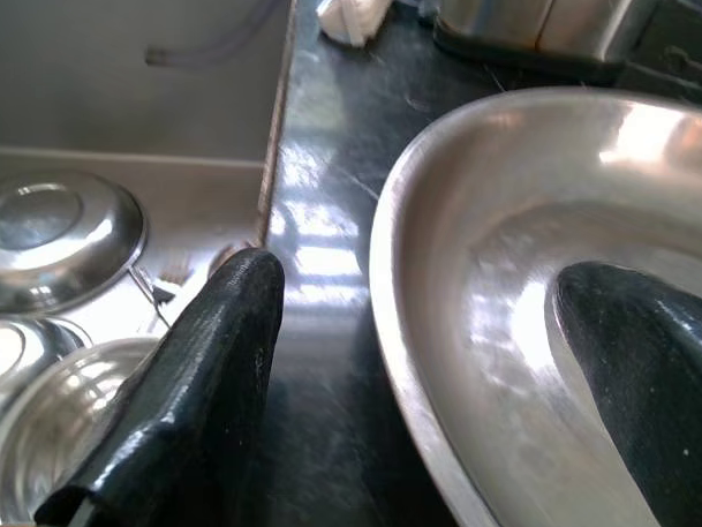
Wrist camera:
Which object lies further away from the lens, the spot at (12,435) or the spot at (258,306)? The spot at (12,435) is the farther one.
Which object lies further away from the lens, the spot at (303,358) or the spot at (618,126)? The spot at (618,126) is the farther one.
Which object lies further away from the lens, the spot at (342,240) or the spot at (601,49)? The spot at (601,49) is the farther one.
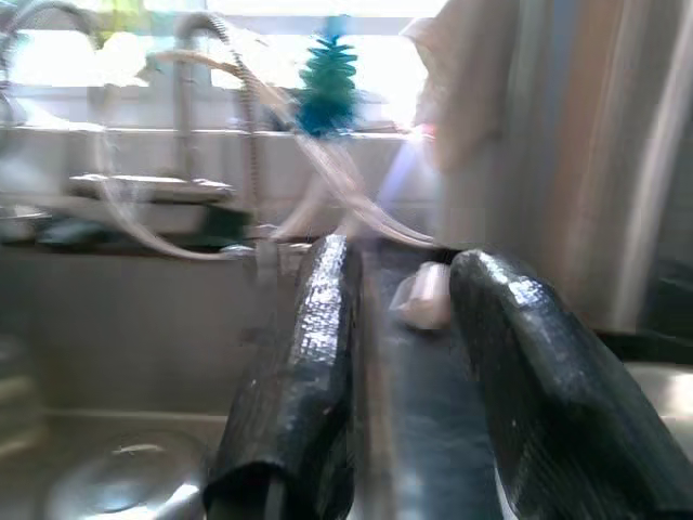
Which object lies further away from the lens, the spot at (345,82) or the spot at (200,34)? The spot at (200,34) is the farther one.
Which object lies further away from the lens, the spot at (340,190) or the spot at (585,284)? The spot at (340,190) is the farther one.
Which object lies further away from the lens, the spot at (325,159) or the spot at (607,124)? The spot at (325,159) is the farther one.
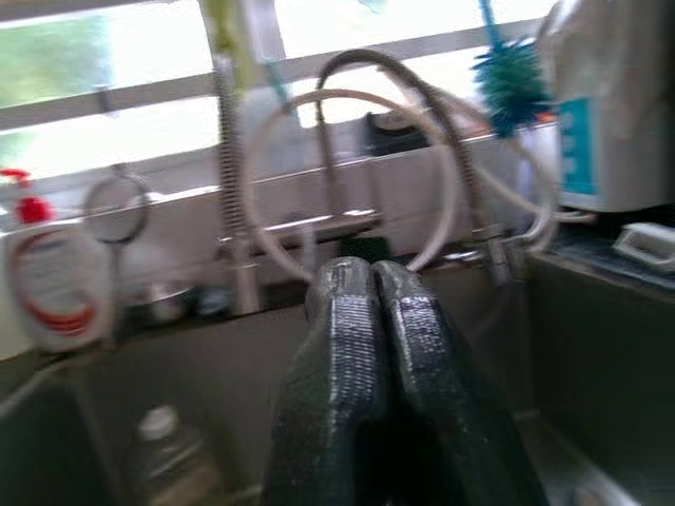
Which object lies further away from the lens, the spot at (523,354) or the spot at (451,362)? The spot at (523,354) is the farther one.
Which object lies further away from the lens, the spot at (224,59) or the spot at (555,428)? The spot at (555,428) is the farther one.
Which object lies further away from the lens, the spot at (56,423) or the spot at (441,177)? The spot at (441,177) is the farther one.
